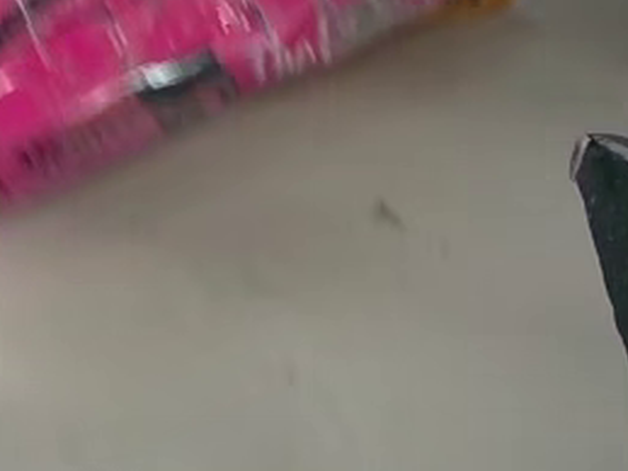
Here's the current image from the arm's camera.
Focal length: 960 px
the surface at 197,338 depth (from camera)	7.2 in.
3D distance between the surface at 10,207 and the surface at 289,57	2.5 in.
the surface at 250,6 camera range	7.1 in.
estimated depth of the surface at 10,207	7.4 in.
